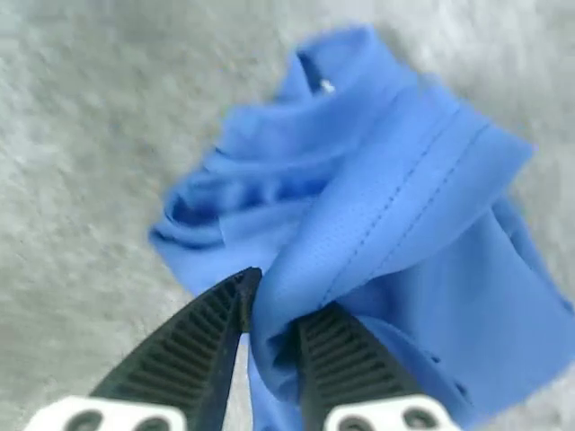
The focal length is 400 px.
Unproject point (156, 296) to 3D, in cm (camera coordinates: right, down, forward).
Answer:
(-6.2, 3.5, 17.8)

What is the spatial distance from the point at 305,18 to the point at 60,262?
0.14m

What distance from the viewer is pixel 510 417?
0.690 ft

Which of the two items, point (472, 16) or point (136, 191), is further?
point (136, 191)

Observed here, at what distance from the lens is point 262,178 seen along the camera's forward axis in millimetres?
144

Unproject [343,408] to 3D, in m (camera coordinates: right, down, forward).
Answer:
(0.009, 0.036, 0.076)

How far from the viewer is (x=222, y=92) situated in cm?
14.9

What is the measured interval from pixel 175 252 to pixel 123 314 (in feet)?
0.16

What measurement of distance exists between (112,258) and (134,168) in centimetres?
4.1

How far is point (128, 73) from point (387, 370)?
0.13 m

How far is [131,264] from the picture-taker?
0.564 ft

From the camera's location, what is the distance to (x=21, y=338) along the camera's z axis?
0.619 ft

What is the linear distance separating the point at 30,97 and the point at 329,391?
0.15m

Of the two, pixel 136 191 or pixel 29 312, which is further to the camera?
pixel 29 312

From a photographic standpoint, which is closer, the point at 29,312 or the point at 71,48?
the point at 71,48

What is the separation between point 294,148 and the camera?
142 millimetres

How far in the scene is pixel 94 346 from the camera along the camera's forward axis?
0.19m

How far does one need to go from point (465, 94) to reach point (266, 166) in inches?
3.08

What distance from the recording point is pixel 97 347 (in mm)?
194

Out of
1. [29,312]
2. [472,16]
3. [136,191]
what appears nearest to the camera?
[472,16]

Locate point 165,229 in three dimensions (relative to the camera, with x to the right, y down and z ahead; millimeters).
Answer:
(-51, 5, 159)

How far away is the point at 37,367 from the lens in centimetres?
19.5

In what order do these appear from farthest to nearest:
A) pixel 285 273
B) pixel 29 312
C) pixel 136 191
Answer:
pixel 29 312 > pixel 136 191 > pixel 285 273
